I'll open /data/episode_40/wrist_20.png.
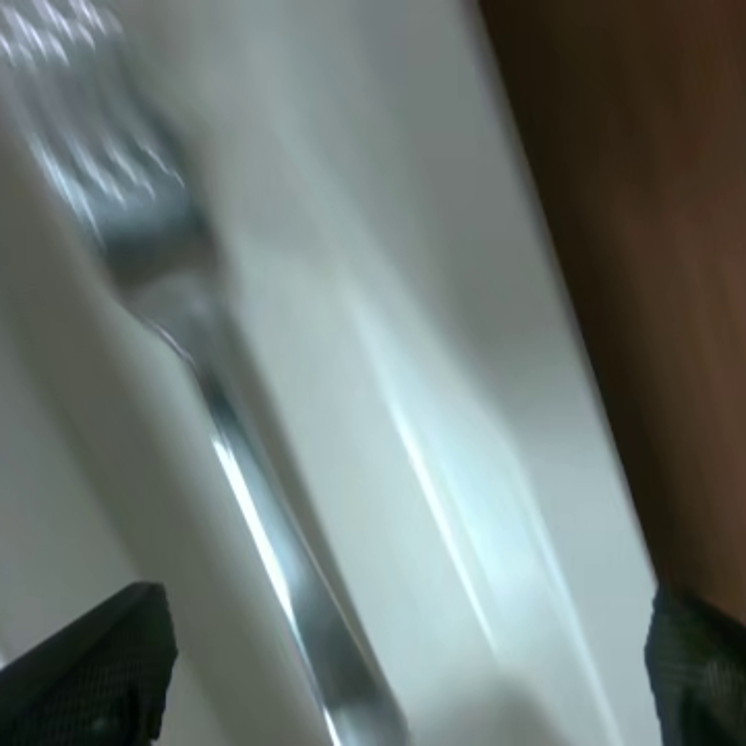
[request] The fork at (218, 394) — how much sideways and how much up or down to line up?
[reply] 4.3 cm left, then 0.1 cm up
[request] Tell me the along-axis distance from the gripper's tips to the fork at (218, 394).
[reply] 6.8 cm
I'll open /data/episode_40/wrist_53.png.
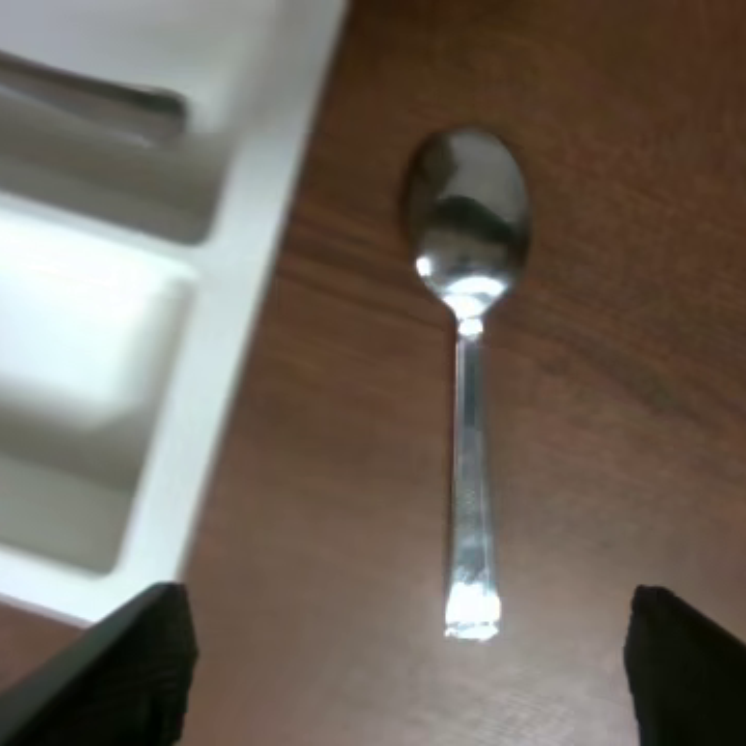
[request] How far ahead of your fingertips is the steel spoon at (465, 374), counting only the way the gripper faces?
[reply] 15.2 cm
